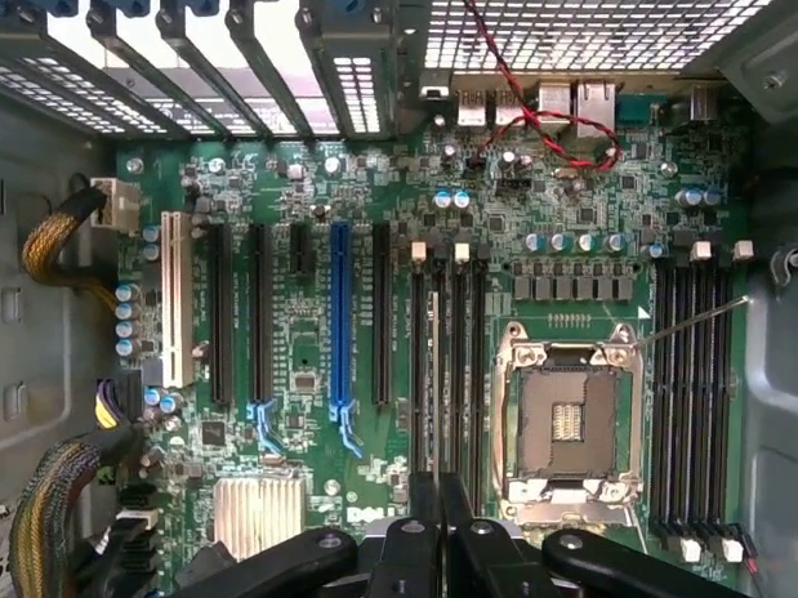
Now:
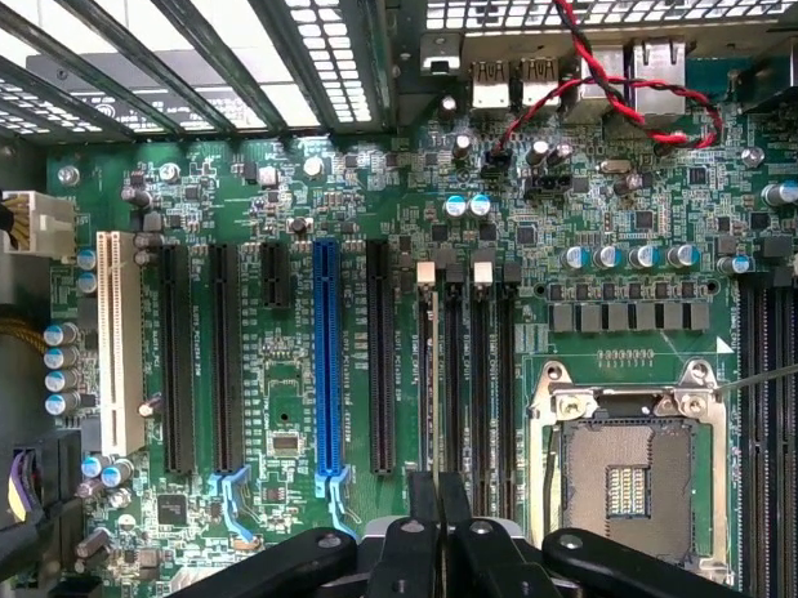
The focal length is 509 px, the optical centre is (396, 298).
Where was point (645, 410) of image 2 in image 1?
[582, 360]
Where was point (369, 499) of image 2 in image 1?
[370, 427]
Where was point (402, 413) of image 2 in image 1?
[397, 359]
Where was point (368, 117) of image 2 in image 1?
[377, 129]
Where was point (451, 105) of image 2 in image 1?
[441, 121]
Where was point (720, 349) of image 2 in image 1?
[640, 315]
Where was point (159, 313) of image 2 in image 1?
[207, 278]
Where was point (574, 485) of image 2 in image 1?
[527, 416]
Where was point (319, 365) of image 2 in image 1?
[334, 321]
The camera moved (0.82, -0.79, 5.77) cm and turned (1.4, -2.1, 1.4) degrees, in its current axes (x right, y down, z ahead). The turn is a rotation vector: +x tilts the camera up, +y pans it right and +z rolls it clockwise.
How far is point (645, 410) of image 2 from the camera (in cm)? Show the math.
Same point in image 1: (582, 360)
Lens distortion: small
Corrected for the turn = (582, 360) rotated by (-1.4, 2.1, -1.4) degrees = (606, 369)
Shift in y = 369 - 410 = -41 px
Pixels from centre = 369 - 298 = 71 px
Depth = (focal length * move down - pixels from centre * move ahead) / shift = (509 * (-0.79) - 71 * 5.77) / (-41) = (-402.11 - 409.67) / (-41) = -811.78 / (-41) = 19.8 cm
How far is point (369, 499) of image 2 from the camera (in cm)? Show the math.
Same point in image 1: (370, 427)
Lens distortion: small
Corrected for the turn = (370, 427) rotated by (-1.4, 2.1, -1.4) degrees = (392, 441)
Shift in y = 441 - 499 = -58 px
Pixels from centre = 441 - 298 = 143 px
Depth = (focal length * move down - pixels from centre * move ahead) / shift = (509 * (-0.79) - 143 * 5.77) / (-58) = (-402.11 - 825.11) / (-58) = -1227.22 / (-58) = 21.2 cm
